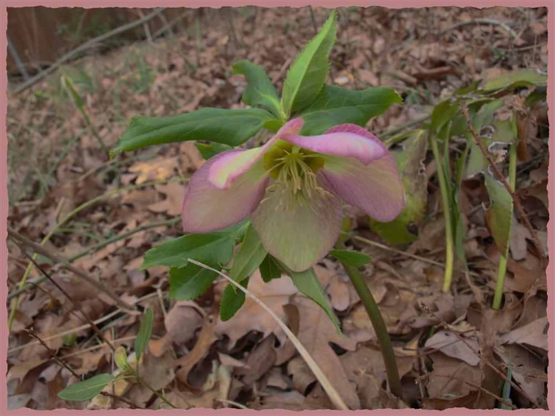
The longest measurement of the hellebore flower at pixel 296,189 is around six centimetres.
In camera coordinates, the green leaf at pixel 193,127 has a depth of twenty centimetres.
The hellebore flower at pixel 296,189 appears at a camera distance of twenty centimetres.
